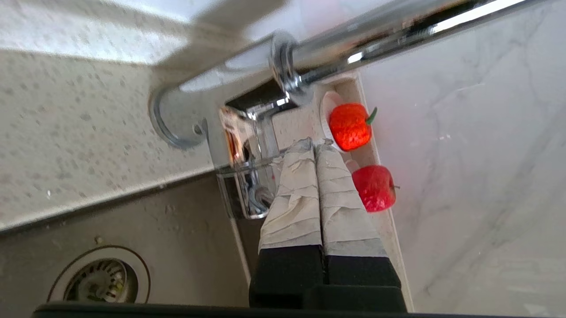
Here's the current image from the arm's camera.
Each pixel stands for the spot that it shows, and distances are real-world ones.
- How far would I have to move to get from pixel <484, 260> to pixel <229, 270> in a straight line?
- approx 43.4 cm
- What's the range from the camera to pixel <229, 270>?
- That's 49.7 cm.
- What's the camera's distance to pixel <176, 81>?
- Somewhere near 22.3 cm.
